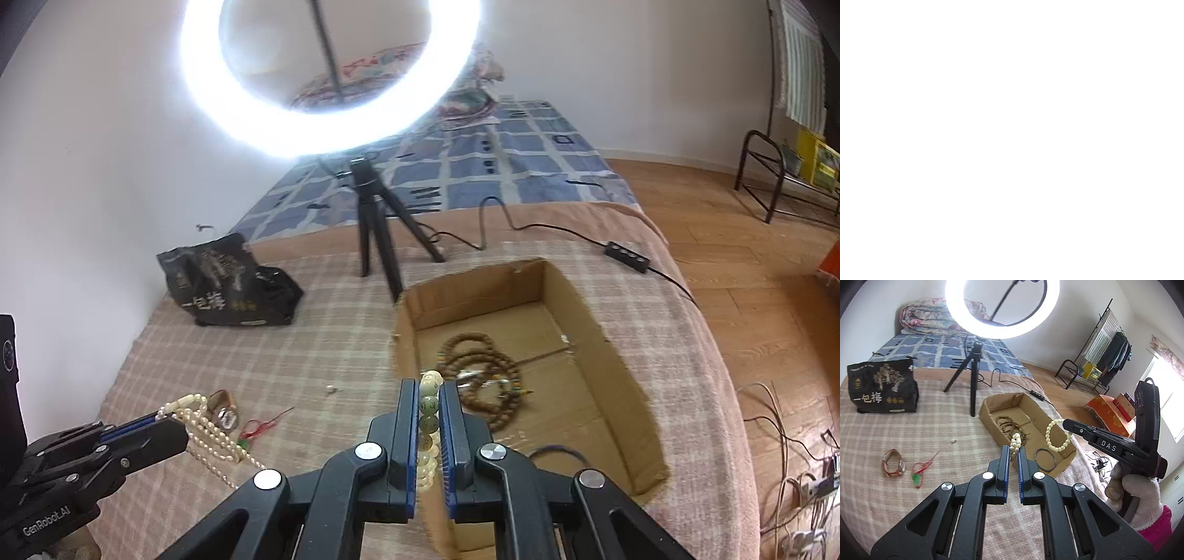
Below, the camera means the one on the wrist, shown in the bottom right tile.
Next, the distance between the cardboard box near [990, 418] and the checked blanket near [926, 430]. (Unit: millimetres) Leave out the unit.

167

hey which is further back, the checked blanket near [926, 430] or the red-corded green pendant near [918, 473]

checked blanket

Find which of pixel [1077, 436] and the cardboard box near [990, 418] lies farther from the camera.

pixel [1077, 436]

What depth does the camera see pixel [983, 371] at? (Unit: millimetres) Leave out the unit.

561

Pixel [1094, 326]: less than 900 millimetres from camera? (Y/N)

N

